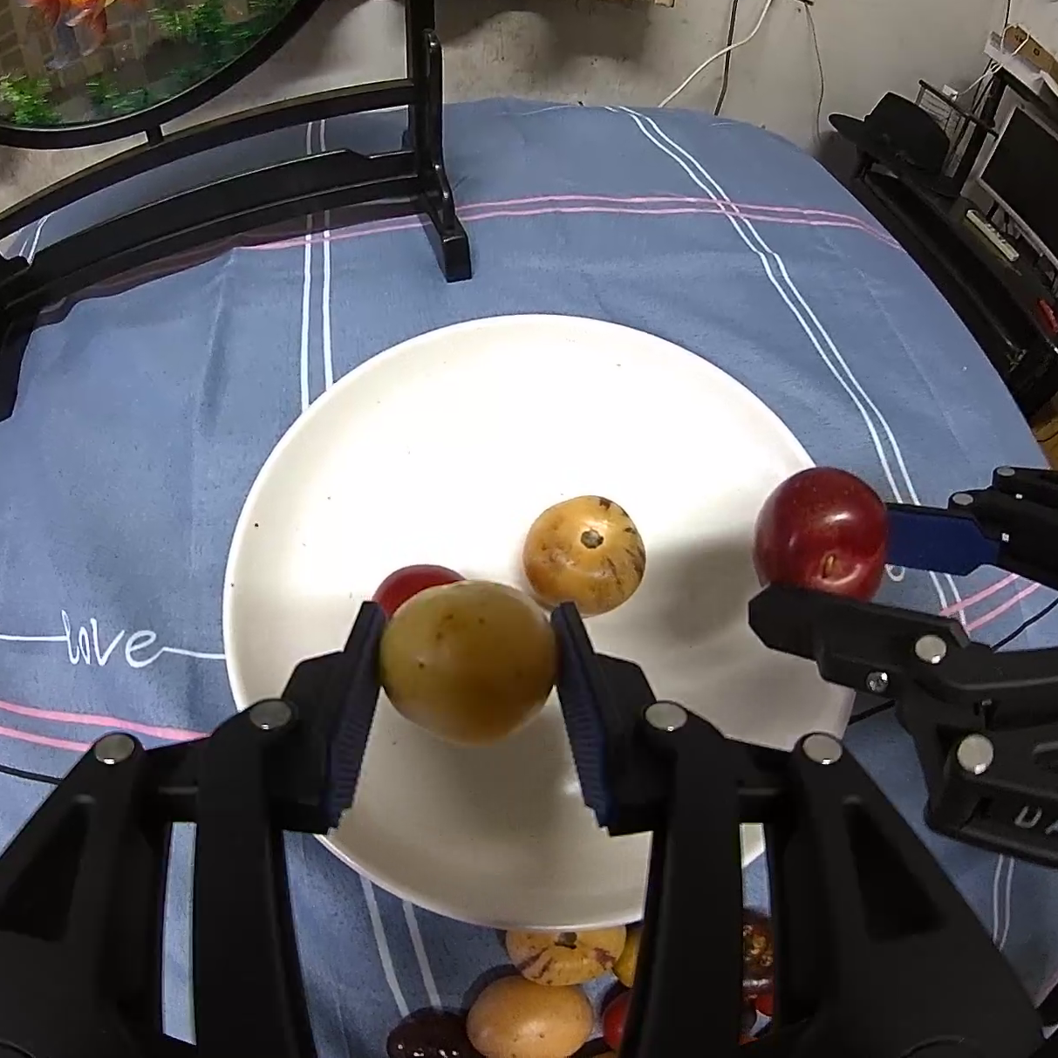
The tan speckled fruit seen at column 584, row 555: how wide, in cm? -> About 4.5 cm.
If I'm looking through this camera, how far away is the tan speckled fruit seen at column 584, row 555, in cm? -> The depth is 18.6 cm.
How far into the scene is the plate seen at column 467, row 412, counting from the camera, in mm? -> It's about 245 mm away.
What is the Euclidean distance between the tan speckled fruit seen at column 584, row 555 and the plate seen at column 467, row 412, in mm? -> About 92 mm.
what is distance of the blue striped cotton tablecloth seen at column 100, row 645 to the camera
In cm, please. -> Around 19.2 cm.
